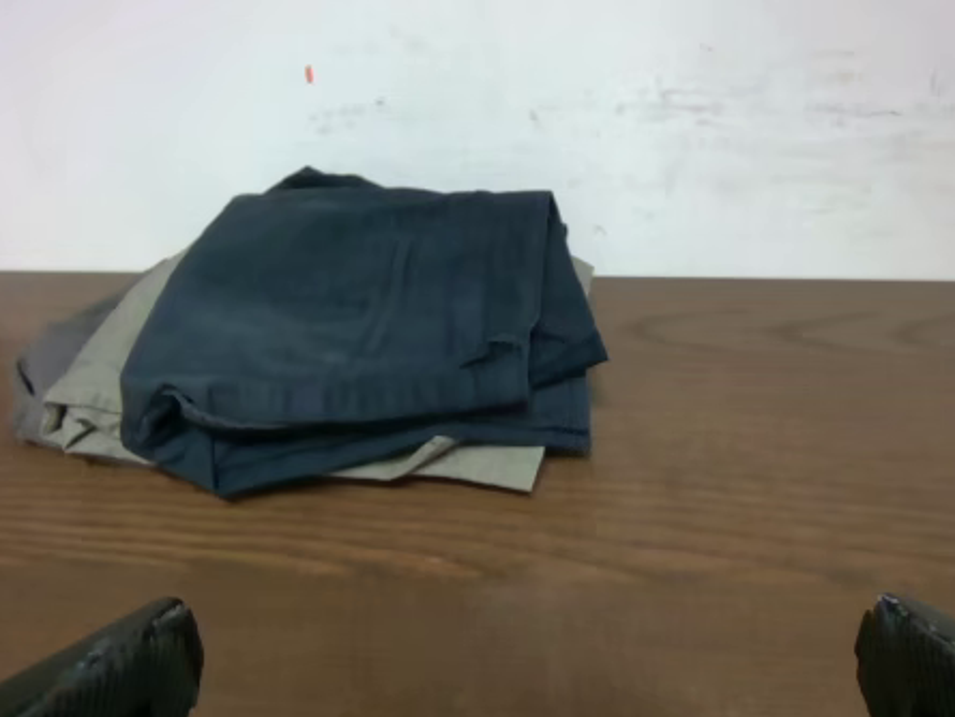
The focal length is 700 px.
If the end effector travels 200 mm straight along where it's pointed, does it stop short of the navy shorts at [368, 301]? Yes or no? yes
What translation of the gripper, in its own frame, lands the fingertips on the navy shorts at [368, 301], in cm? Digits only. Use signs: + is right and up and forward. -9.8, -6.4, 32.0
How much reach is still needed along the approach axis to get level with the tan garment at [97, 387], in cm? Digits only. 27.9
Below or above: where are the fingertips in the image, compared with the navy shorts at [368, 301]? below
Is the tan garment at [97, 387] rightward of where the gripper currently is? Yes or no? no
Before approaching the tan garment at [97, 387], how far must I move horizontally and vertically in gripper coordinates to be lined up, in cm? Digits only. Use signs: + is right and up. -24.6, -10.0
